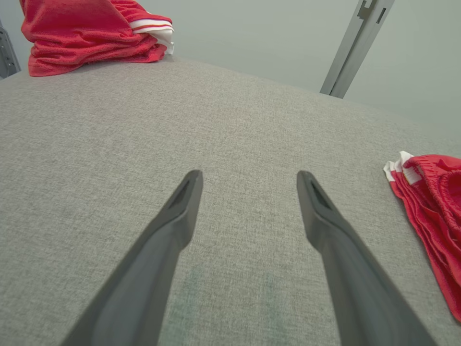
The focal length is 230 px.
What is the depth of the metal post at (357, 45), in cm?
61.1
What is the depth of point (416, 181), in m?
0.22
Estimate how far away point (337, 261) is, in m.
0.07
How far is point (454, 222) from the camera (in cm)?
18.1
